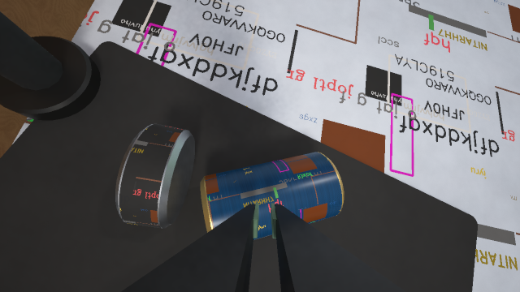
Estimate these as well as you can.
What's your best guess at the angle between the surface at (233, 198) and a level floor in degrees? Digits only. 12
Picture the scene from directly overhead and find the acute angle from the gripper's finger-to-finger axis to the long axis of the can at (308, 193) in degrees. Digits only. 14
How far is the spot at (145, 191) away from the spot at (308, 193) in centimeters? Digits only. 12.3
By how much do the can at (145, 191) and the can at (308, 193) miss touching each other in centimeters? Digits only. 1.5
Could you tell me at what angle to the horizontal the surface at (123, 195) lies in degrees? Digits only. 29
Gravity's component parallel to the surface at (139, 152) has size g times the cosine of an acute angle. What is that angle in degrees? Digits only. 78
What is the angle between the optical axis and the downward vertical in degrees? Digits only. 18
